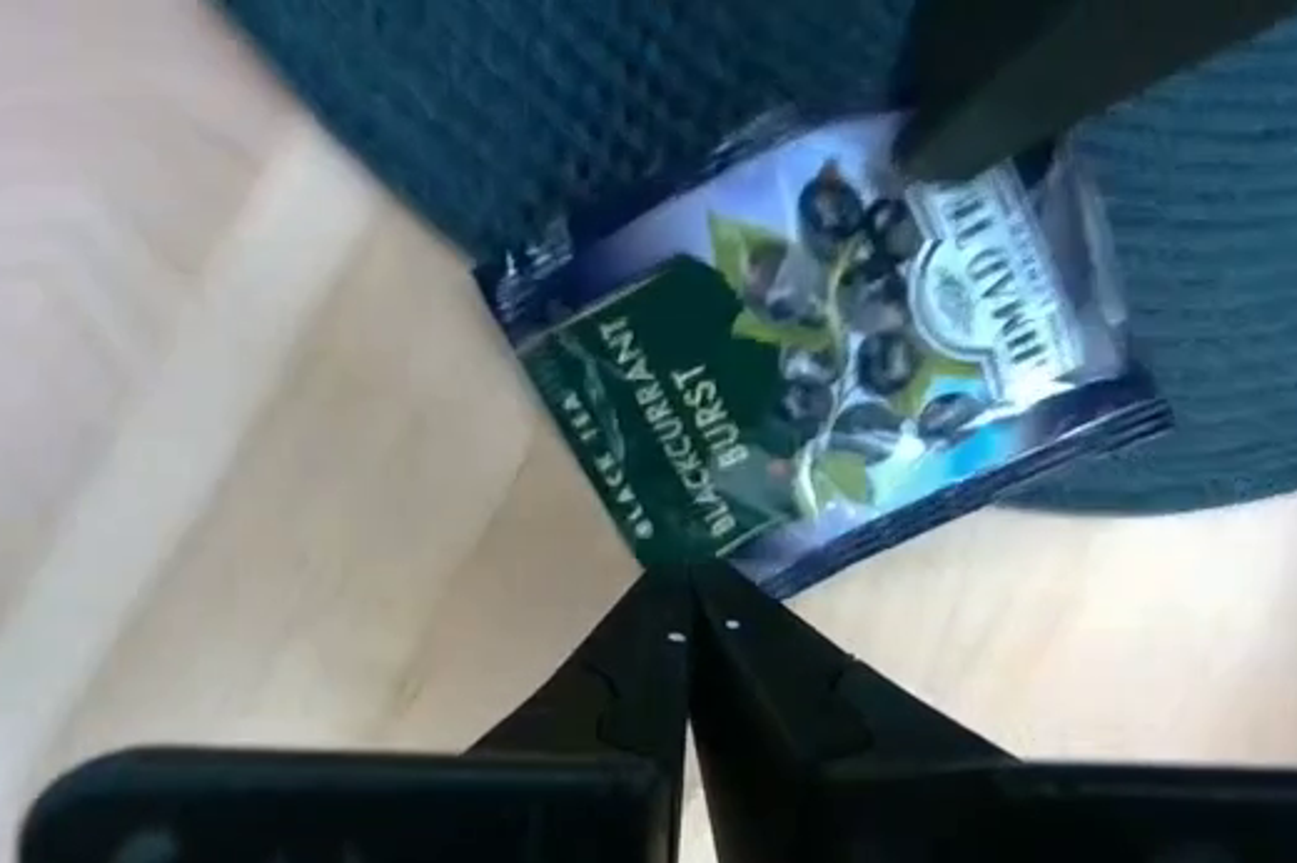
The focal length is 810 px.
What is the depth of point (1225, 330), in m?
0.140
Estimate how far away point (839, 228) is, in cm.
10.4
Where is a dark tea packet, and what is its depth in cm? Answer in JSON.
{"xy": [821, 345], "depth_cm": 10.7}
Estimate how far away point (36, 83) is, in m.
0.089
